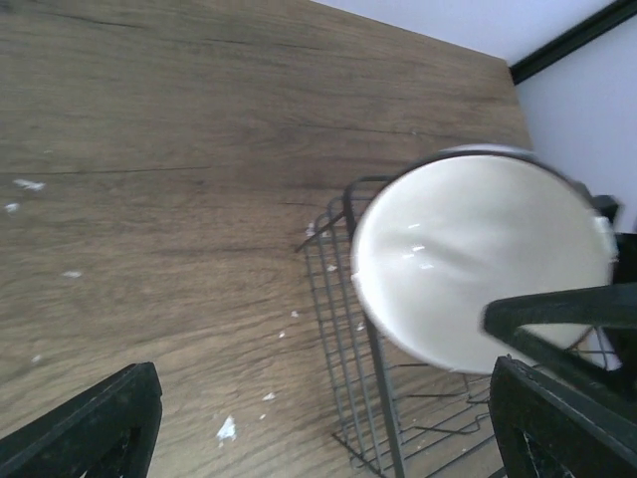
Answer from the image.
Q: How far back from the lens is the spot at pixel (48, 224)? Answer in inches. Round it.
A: about 11 inches
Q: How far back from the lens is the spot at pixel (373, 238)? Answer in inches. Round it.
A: about 7 inches
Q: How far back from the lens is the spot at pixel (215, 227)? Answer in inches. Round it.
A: about 14 inches
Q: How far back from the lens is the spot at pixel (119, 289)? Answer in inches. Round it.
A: about 11 inches
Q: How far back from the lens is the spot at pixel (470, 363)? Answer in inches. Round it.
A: about 8 inches
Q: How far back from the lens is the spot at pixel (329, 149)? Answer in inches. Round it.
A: about 17 inches
